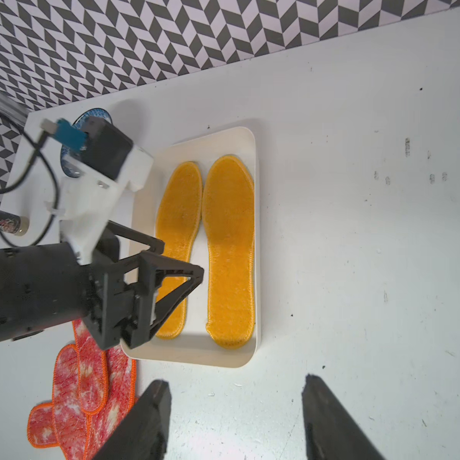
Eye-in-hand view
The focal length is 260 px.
find the forward offset of the shallow white box @ x=193, y=347 from the fingertips along the tool axis
Give it in meters. Return JSON.
Answer:
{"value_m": 0.167}
Relative to my gripper, is the yellow insole @ x=228, y=202 on the left or the right? Return JSON.
Answer:
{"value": "right"}
Quick one: lateral offset from the jaws to the shallow white box @ x=193, y=347 (meters)? Return JSON. Positive means right.
Answer:
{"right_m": -0.030}
What's the remaining forward stroke to the yellow insole @ x=228, y=202 (meters)? Return JSON.
Answer:
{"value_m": 0.262}
